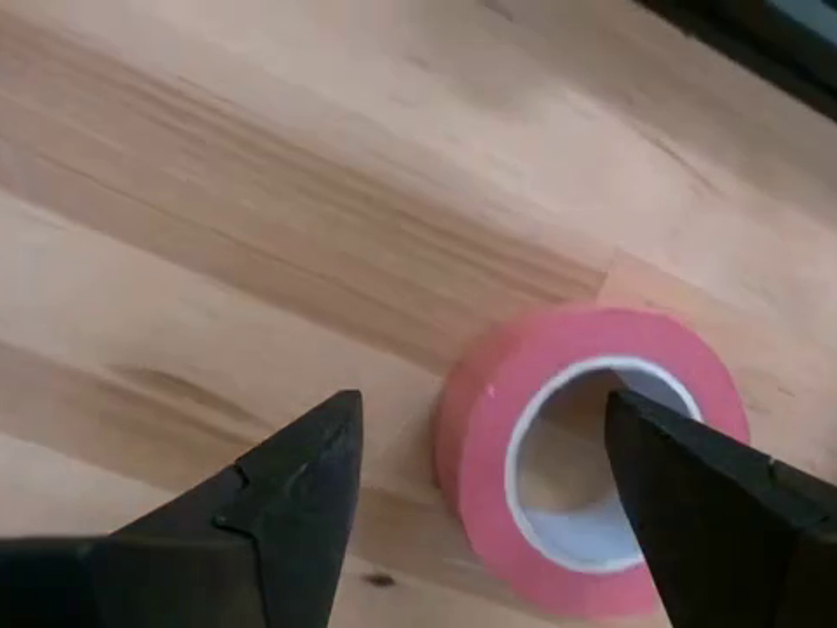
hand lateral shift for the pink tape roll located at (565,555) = 15 millimeters right
